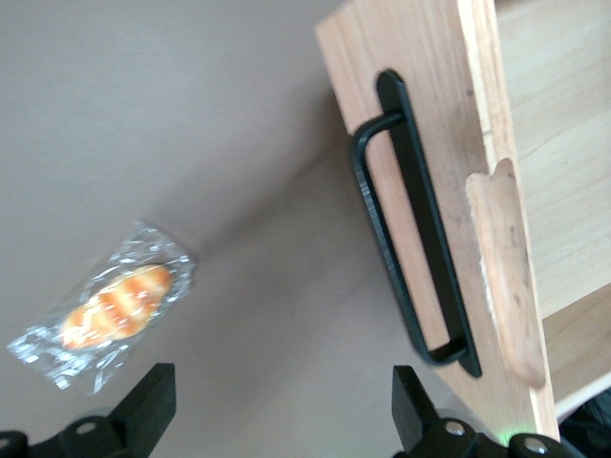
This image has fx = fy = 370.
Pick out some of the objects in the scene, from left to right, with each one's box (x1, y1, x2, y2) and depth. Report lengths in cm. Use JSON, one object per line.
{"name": "plastic wrapped bread", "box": [8, 222, 195, 393], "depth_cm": 39.0}
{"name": "wooden drawer", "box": [317, 0, 611, 442], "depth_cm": 28.7}

